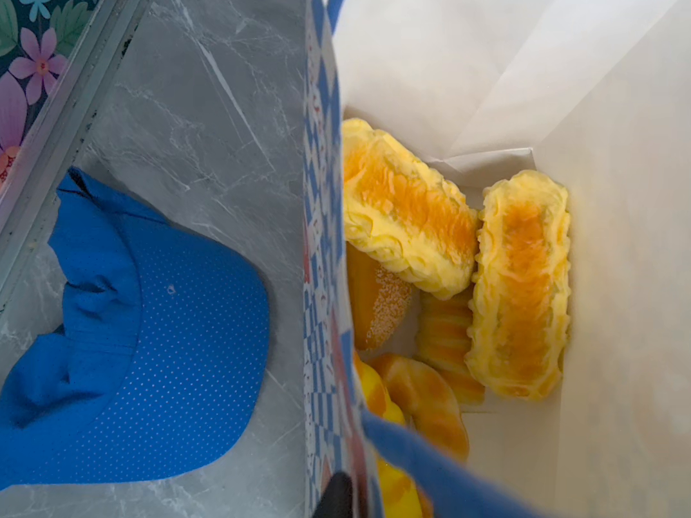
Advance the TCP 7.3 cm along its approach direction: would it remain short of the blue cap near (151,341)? Yes.
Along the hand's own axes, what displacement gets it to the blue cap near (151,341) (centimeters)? Shift 16.2 cm left, 9.3 cm down and 17.3 cm forward.
